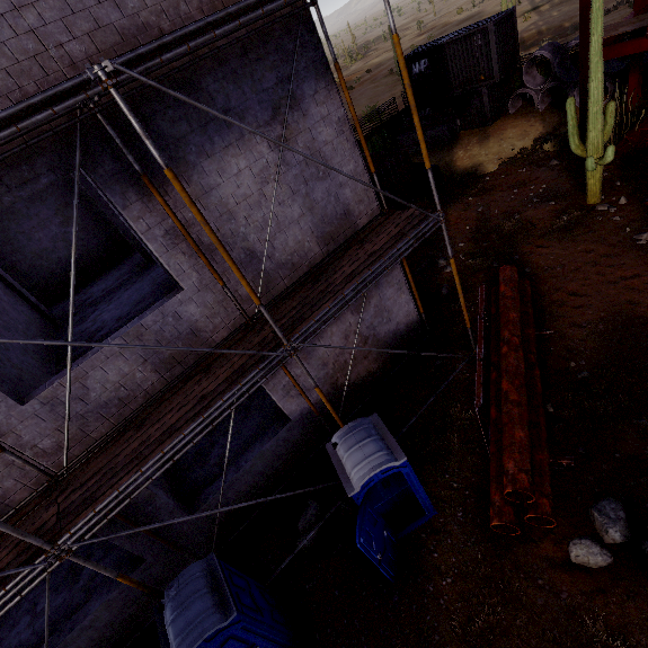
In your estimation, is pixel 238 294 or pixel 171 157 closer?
pixel 171 157

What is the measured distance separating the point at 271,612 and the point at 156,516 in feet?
9.47

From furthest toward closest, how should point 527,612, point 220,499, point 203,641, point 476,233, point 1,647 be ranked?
point 476,233 > point 1,647 > point 220,499 > point 527,612 > point 203,641

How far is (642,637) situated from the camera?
475 cm

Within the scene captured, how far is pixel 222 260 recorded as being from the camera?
21.8 feet

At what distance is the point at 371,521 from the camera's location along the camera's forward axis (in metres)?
5.95

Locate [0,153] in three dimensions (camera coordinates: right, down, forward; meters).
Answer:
(-4.05, -2.13, 4.73)

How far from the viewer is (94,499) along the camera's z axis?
5.09 m

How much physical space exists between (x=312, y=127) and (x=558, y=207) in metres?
10.3

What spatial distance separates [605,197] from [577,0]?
64695 millimetres

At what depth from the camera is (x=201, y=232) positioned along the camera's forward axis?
6.32 m

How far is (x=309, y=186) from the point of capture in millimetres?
7229

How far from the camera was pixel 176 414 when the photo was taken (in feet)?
18.9

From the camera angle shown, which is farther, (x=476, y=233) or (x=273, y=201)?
(x=476, y=233)

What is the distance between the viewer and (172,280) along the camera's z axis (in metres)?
10.1

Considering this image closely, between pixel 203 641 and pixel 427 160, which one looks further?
pixel 427 160

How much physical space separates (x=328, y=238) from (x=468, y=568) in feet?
22.3

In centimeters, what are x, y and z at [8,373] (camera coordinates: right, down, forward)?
(-591, 93, 697)

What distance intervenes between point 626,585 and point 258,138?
926 cm

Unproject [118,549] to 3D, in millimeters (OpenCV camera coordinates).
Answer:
(-5228, 5755, 9280)

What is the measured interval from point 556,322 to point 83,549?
45.8 feet

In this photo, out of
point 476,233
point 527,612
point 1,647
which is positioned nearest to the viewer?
point 527,612

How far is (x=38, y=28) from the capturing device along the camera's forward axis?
463cm
